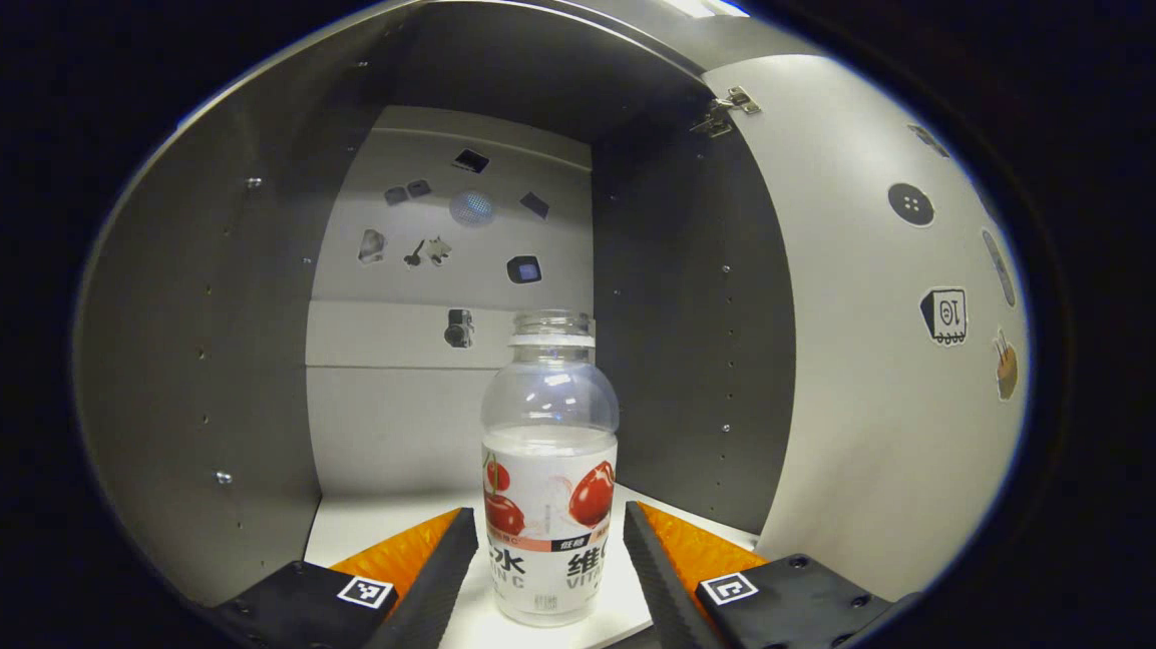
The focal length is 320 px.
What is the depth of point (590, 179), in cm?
44.5
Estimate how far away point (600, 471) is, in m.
0.127
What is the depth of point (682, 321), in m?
0.306
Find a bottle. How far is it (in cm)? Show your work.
Location: (550, 407)
Endpoints: (482, 468), (615, 468)
Size in pixels = 615 - 482 = 133 px
Actual size ~ 5.7 cm
Depth = focal length * actual size / size in pixels = 320 * 5.7 / 133 = 13.7 cm
